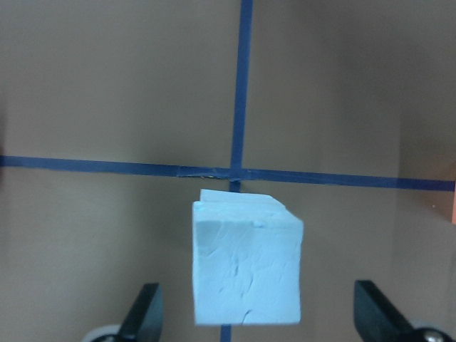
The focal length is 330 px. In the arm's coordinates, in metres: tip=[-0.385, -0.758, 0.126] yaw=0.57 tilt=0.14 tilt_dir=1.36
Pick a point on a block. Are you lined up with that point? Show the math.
Block: pixel (247, 238)
Spot straight below the gripper: (251, 281)
Error right in the picture ≈ -0.001 m
Error up in the picture ≈ 0.023 m
Picture right, in the arm's axes = (cos(yaw), sin(yaw)) = (cos(0.57), sin(0.57)) = (0.842, 0.540)
Picture up, in the arm's axes = (-sin(yaw), cos(yaw)) = (-0.540, 0.842)
Move = error right × picture right + error up × picture up = -0.001 × (0.842, 0.540) + 0.023 × (-0.540, 0.842) = (-0.013, 0.019) m
New position = tip + move = (-0.385, -0.758) + (-0.013, 0.019) = (-0.398, -0.739) m
Distance to move = √((-0.013)² + 0.019²) = 0.023 m
Lined up (within 0.02 m)? 0.023 ≥ 0.02, so no
